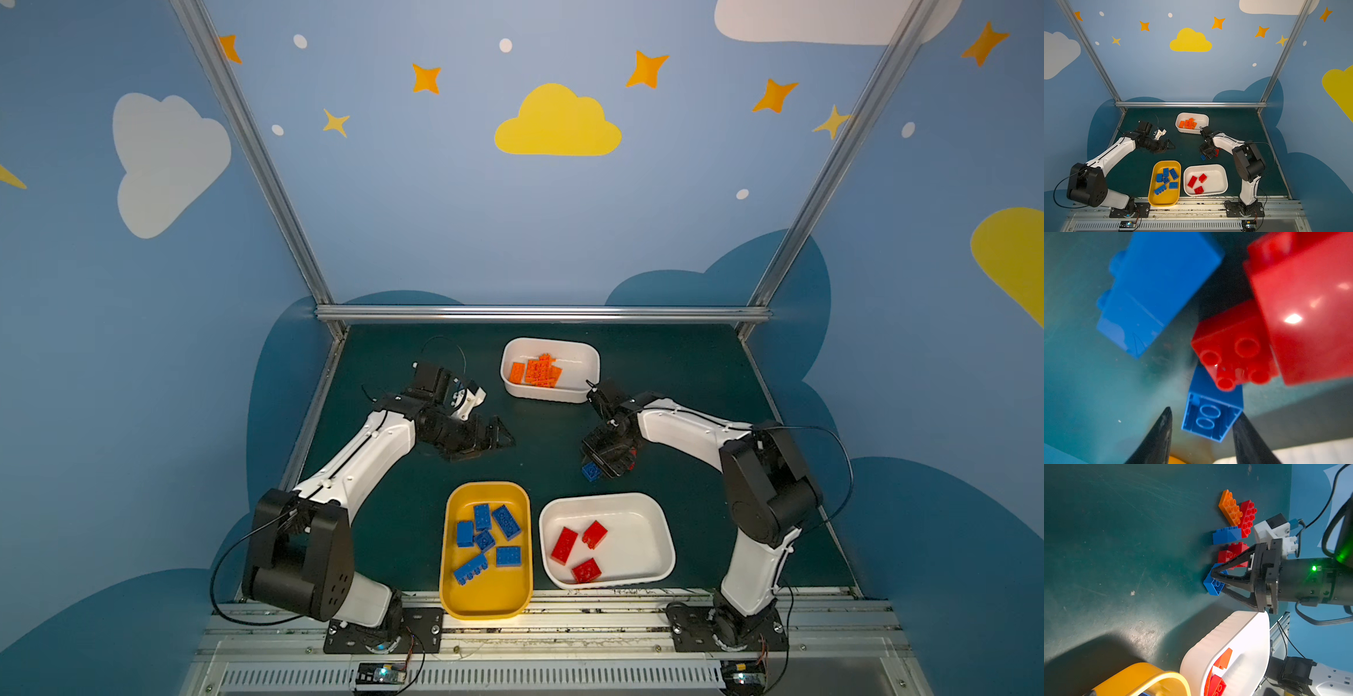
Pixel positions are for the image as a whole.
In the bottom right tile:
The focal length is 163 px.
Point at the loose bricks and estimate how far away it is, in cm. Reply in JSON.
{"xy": [1229, 535], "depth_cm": 28.1}
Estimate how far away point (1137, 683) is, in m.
0.171
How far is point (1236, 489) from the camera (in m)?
0.331
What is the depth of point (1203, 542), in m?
0.286
